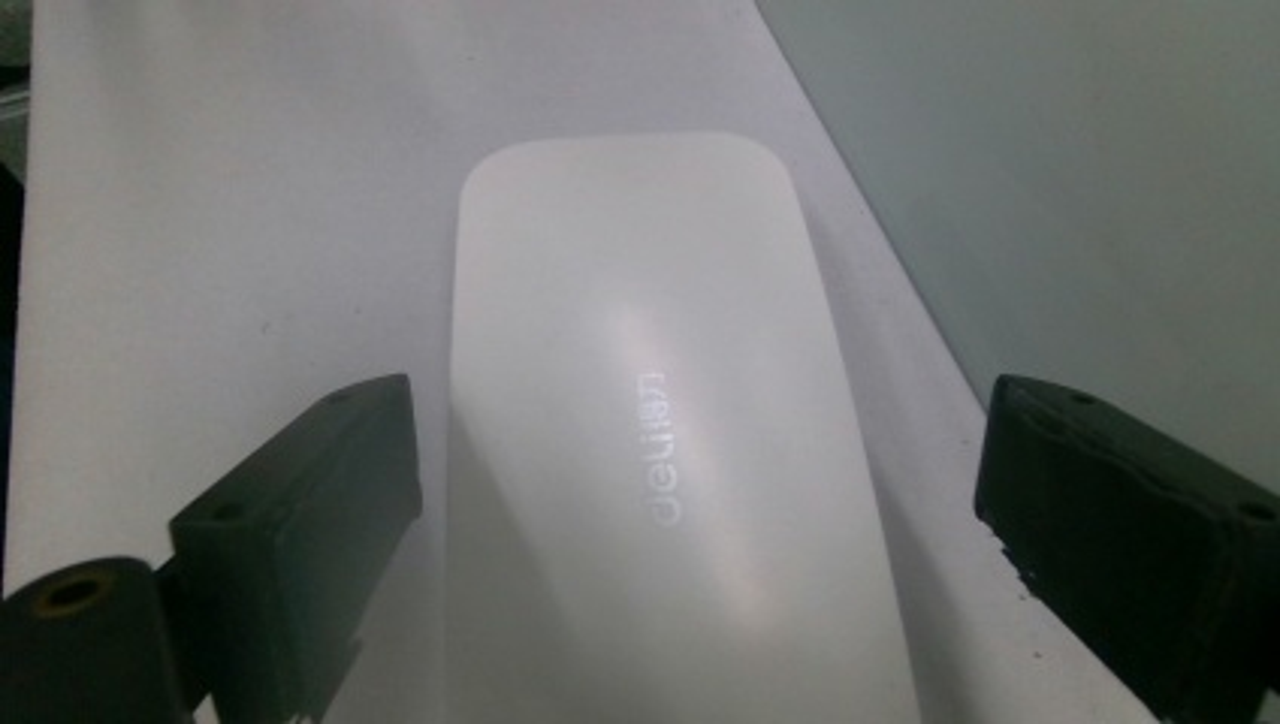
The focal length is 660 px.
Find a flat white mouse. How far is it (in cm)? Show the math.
Position in the image: (635, 303)
Opposite edges: (451, 428), (858, 428)
Apparent size = 858 - 451 = 407 px
True size ~ 6.8 cm
Depth = focal length * true size / apparent size = 660 * 6.8 / 407 = 11.0 cm
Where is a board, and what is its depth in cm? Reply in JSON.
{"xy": [1058, 182], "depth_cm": 11.2}
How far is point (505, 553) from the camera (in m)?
0.10
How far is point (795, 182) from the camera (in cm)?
15.2
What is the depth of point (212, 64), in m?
0.17
